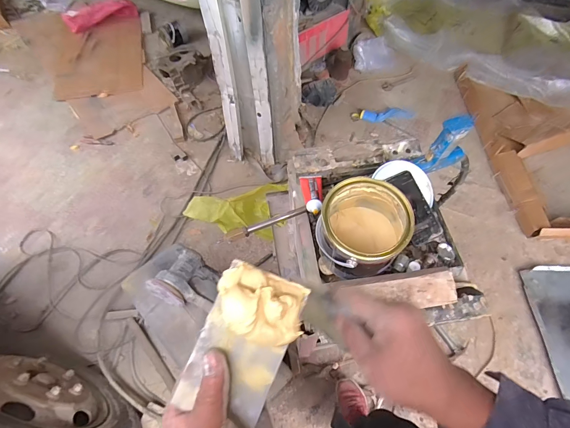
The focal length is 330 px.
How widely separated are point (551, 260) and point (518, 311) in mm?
383

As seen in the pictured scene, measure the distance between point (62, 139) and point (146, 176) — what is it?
647 millimetres

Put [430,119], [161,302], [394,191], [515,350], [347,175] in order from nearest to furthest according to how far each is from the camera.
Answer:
1. [394,191]
2. [347,175]
3. [161,302]
4. [515,350]
5. [430,119]

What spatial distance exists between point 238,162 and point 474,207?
136.2cm

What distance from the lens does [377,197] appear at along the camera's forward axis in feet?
2.08

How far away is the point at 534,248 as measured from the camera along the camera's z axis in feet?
5.21

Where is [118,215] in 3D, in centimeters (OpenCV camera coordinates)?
(-86.8, 0.6, 180.7)

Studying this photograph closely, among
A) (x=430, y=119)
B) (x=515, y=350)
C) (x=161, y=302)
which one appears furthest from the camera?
(x=430, y=119)

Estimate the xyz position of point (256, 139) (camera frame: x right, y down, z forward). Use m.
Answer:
(-0.155, -0.419, 1.858)

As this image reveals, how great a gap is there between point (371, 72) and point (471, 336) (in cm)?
187.1

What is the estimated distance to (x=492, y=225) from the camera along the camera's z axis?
5.511 ft

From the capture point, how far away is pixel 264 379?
0.966ft

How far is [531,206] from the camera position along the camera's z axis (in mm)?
1585

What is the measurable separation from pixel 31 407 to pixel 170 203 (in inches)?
41.27

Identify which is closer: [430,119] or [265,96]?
[265,96]

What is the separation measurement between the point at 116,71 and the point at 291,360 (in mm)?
2231

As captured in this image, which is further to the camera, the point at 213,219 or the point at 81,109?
the point at 81,109

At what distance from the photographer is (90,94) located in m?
2.27

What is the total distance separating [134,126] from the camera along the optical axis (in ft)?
7.04

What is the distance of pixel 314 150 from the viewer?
810 millimetres

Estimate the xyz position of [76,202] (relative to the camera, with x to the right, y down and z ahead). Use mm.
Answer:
(-1126, -64, 1888)

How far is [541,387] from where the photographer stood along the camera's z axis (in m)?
1.29

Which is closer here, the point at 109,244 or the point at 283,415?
the point at 283,415
